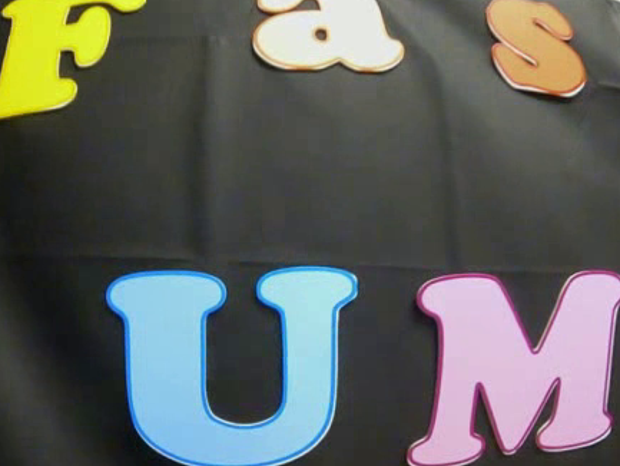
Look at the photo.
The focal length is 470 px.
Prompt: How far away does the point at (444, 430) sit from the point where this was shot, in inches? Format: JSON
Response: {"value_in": 20.8}

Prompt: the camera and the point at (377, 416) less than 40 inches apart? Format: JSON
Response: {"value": true}

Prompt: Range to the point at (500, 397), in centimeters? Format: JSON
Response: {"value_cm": 54.4}

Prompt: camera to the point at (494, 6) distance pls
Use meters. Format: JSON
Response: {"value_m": 0.730}

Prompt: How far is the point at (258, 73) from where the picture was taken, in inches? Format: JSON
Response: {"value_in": 25.3}

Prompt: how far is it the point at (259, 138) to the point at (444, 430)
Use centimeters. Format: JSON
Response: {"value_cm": 50.0}

